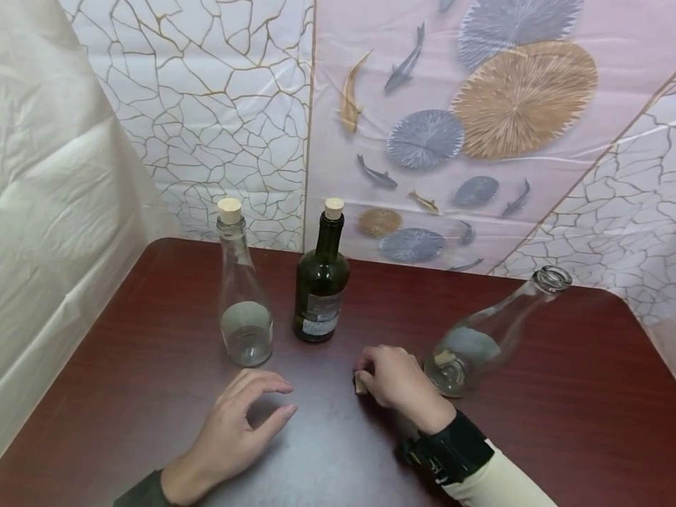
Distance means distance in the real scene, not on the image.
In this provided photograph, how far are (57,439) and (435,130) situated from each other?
692 mm

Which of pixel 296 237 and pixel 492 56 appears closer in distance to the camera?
pixel 492 56

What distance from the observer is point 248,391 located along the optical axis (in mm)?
391

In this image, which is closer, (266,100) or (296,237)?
(266,100)

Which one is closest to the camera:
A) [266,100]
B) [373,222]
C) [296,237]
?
[266,100]

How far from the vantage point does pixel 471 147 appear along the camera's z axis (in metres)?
0.48

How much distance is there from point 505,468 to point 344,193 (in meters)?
0.44

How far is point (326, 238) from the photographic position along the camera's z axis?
0.42 meters

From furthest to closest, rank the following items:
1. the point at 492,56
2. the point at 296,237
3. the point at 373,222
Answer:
the point at 296,237 > the point at 373,222 > the point at 492,56

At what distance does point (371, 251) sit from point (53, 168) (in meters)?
0.54

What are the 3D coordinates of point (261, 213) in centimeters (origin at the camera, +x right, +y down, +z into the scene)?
(-14.3, -8.3, 62.5)

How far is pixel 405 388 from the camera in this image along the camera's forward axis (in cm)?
43.1

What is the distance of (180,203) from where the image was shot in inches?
24.39

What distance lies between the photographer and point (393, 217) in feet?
2.01

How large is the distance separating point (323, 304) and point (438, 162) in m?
0.28

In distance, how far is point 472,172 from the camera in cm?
51.4

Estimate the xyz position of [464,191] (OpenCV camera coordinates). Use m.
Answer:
(0.194, -0.106, 0.545)

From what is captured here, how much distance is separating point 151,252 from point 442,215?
598mm

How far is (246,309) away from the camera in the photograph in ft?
1.60

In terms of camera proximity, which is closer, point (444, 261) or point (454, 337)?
point (454, 337)

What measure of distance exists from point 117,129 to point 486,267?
2.378 ft

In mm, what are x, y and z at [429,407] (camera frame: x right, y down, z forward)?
(107, 203, 416)

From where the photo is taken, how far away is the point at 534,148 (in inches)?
18.62
